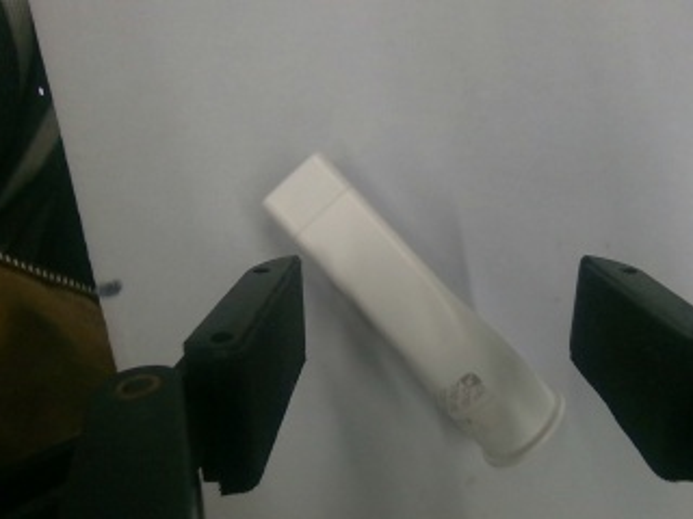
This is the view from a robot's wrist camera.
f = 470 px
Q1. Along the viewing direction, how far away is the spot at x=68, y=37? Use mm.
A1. The camera is 130 mm from the spot at x=68, y=37.

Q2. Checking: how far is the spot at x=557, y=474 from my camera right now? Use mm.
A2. 134 mm or so.

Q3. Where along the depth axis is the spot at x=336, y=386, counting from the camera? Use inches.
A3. Somewhere near 5.2 in.

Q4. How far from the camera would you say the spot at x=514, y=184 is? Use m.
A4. About 0.130 m.

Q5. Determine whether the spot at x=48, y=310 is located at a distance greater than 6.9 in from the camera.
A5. yes

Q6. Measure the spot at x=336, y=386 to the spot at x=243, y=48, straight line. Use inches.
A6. About 3.8 in apart.

